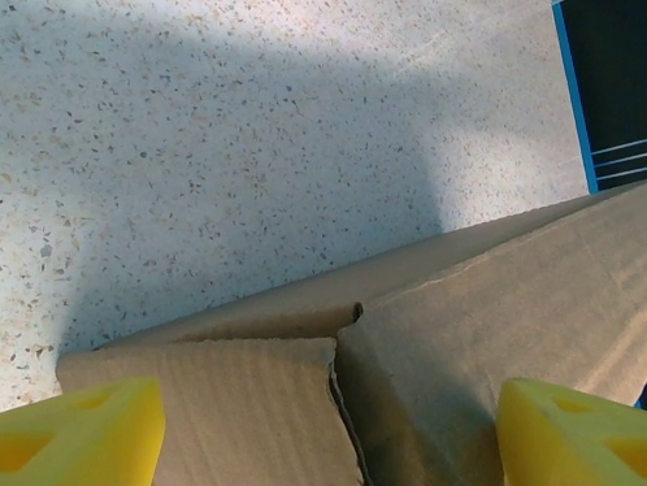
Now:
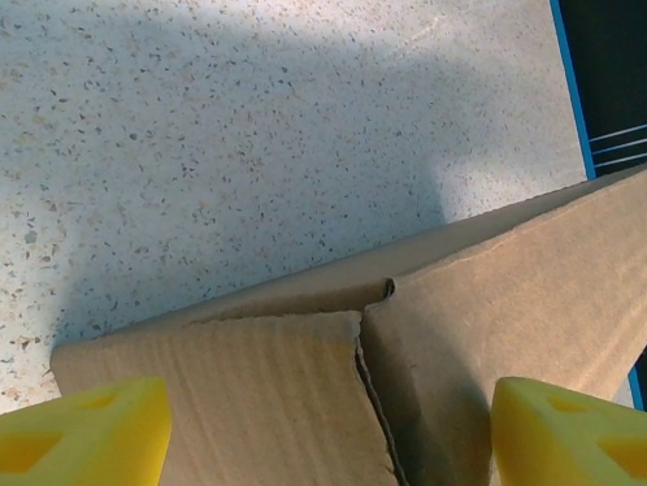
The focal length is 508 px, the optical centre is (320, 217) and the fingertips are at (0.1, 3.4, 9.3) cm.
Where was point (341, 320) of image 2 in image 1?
[317, 346]
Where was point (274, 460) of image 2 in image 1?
[261, 470]
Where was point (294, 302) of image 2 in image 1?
[277, 320]
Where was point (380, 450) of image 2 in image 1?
[351, 464]
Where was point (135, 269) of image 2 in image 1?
[144, 281]
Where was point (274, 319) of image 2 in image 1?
[261, 341]
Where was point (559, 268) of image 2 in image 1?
[544, 281]
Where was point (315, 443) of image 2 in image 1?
[296, 456]
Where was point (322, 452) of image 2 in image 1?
[303, 465]
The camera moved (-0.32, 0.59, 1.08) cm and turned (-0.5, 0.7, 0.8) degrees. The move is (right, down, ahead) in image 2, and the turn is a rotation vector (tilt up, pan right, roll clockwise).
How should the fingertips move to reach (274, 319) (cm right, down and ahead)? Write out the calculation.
Same point in image 1: (261, 341)
Lens distortion: too large to triangulate
Depth ≈ 9.2 cm
Right of the camera = (x - centre x) · depth / focal length = (274 - 320) · 9.2 / 508 = -0.8 cm
Down from the camera = (y - centre y) · depth / focal length = (319 - 217) · 9.2 / 508 = 1.8 cm
Offset = (right, down, depth) - fingertips = (-0.8, 1.8, 9.2) - (0.1, 3.4, 9.3) = (-0.9, -1.6, -0.1) cm
Between the fingers? maybe
